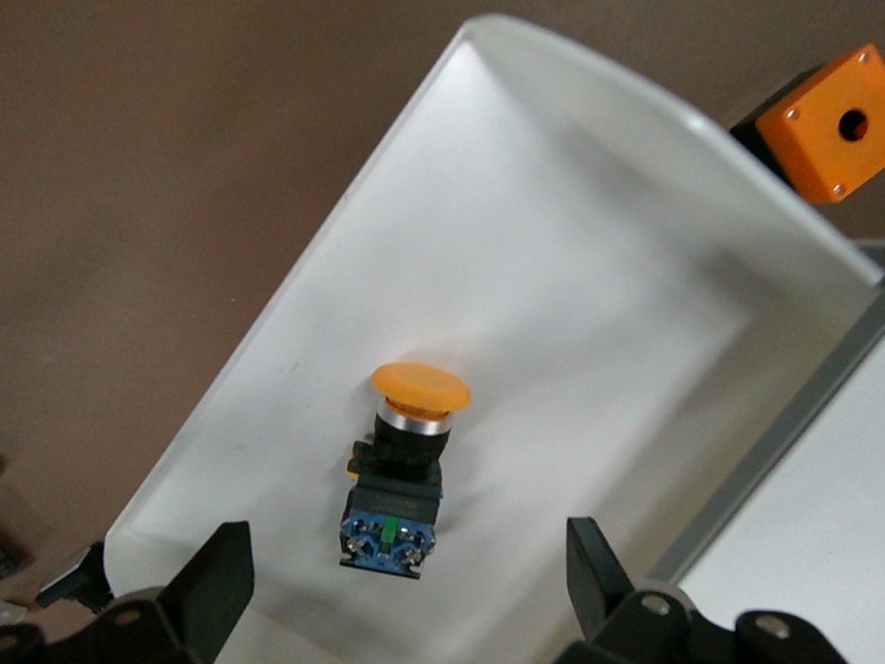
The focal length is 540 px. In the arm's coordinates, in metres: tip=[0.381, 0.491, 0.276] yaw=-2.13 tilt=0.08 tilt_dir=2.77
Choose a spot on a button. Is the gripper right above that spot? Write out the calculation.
Button: pixel (403, 464)
Where the gripper would land: (414, 473)
Error right in the image ≈ -0.004 m
Error up in the image ≈ 0.003 m
Image right, in the arm's axes = (cos(yaw), sin(yaw)) = (cos(-2.13), sin(-2.13)) = (-0.531, -0.848)
Image up, in the arm's axes = (-sin(yaw), cos(yaw)) = (0.848, -0.531)
Move = error right × image right + error up × image up = -0.004 × (-0.531, -0.848) + 0.003 × (0.848, -0.531) = (0.005, 0.002) m
Target = tip + move = (0.381, 0.491) + (0.005, 0.002) = (0.386, 0.493) m
Distance to move = √(0.005² + 0.002²) = 0.005 m
Lined up (within 0.02 m)? 0.005 < 0.02, so yes
